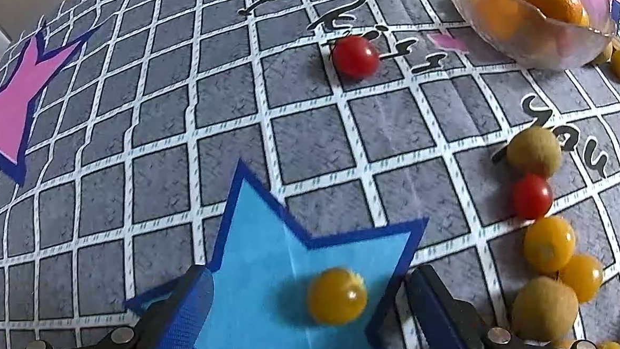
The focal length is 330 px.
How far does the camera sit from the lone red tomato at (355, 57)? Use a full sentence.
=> The depth of the lone red tomato at (355, 57) is 15.1 cm.
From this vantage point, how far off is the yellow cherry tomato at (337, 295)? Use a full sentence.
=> In camera coordinates, the yellow cherry tomato at (337, 295) has a depth of 10.5 cm.
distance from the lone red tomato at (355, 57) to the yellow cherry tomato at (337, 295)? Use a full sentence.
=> Measured in 3D, the distance from the lone red tomato at (355, 57) to the yellow cherry tomato at (337, 295) is 11.0 cm.
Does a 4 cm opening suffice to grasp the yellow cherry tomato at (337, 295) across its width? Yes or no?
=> yes
